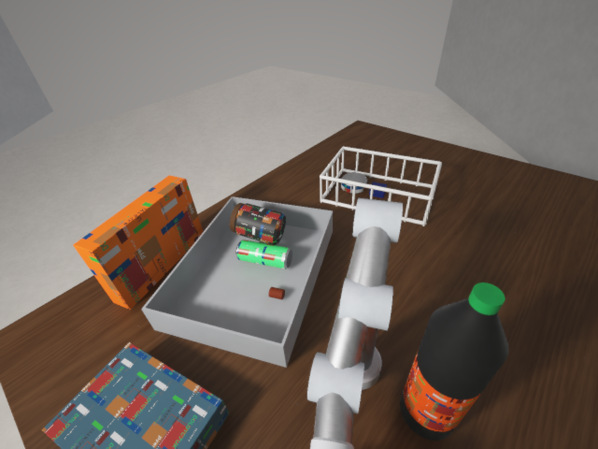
the bottle seen at (x=454, y=362) depth (from camera) ... 0.355 m.
deeper object, the can seen at (x=264, y=253) vs the surface at (x=65, y=433) ... The can seen at (x=264, y=253).
the box seen at (x=142, y=241) camera depth ... 0.706 m.
the surface at (x=106, y=376) camera range ... 0.544 m.
distance the bottle seen at (x=454, y=362) to the box seen at (x=142, y=241) ... 0.643 m.
distance the surface at (x=2, y=360) to the surface at (x=232, y=229) ... 0.530 m.
